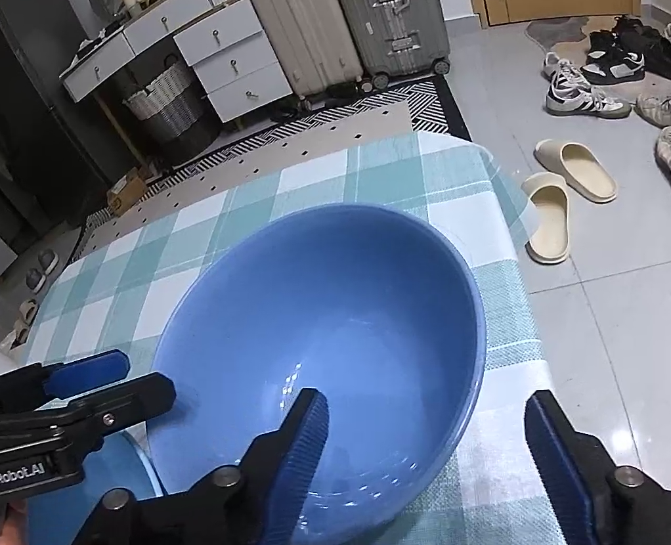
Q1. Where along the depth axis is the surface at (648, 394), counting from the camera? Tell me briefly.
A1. About 53.5 cm from the camera.

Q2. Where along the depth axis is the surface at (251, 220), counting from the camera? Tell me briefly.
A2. About 43.2 cm from the camera.

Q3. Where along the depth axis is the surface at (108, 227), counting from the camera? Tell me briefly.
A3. About 192.7 cm from the camera.

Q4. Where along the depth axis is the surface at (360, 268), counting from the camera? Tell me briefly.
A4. About 24.3 cm from the camera.

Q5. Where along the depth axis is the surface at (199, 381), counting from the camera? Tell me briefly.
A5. About 22.7 cm from the camera.

